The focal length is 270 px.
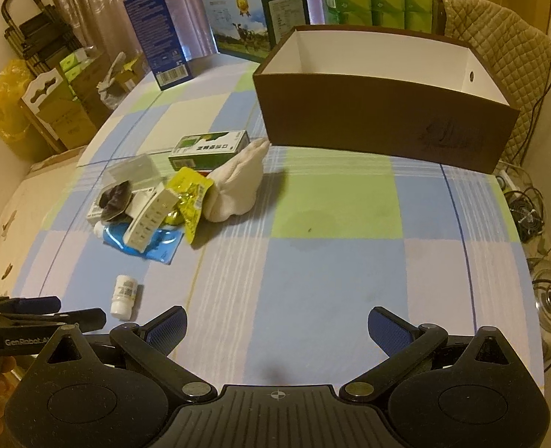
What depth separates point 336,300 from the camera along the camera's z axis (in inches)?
9.65

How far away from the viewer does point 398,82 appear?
26.0 centimetres

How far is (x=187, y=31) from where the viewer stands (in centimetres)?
127.7

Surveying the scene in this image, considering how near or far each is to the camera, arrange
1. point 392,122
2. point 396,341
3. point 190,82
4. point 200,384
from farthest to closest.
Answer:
1. point 190,82
2. point 392,122
3. point 396,341
4. point 200,384

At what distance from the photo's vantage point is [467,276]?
9.37 inches

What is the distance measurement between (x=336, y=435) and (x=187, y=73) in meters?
0.74

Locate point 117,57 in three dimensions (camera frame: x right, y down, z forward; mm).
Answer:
(-753, -814, 1003)

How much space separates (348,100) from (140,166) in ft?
1.00

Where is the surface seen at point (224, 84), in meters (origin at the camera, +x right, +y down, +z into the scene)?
(-0.113, -0.312, 0.559)

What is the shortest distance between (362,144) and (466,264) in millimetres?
204

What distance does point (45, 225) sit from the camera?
41.1cm

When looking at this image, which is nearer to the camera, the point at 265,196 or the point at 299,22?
the point at 265,196

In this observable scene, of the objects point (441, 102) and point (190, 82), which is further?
point (190, 82)

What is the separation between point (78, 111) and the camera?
957 mm

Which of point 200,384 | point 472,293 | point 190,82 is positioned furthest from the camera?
point 190,82

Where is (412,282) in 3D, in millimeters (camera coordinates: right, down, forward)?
(134, 56, 245)

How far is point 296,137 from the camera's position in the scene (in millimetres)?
379

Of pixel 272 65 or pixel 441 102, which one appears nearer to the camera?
pixel 441 102

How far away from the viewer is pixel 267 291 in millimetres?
262

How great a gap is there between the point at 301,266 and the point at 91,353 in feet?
0.74

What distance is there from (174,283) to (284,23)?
0.57m

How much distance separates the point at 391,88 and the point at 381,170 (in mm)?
112

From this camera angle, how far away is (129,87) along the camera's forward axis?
101.5 centimetres
